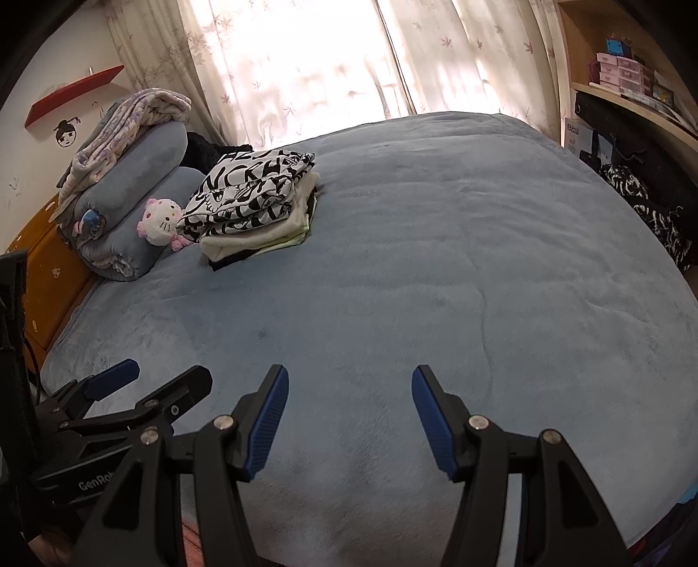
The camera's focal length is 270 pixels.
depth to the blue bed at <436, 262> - 35 centimeters
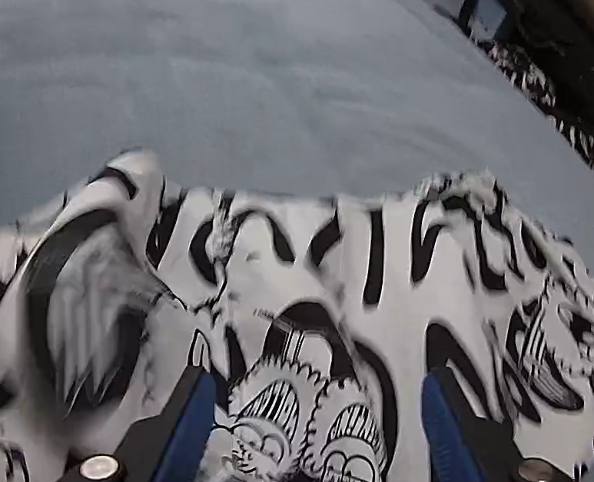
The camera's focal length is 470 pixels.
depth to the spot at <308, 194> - 40 centimeters
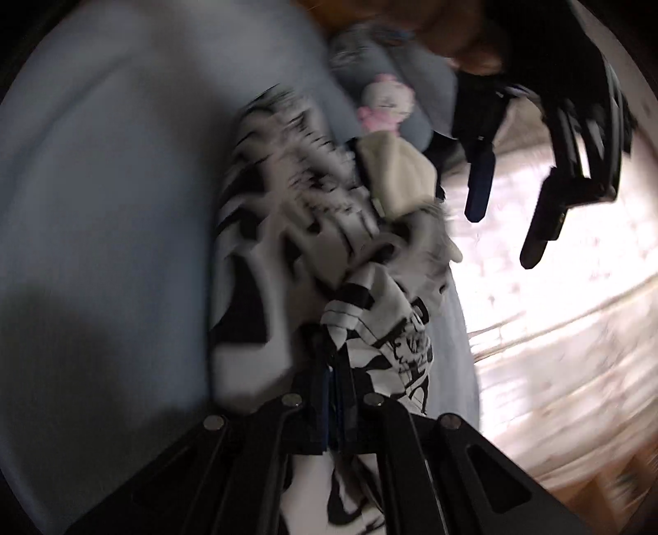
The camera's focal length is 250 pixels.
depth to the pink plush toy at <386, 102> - 53 centimeters
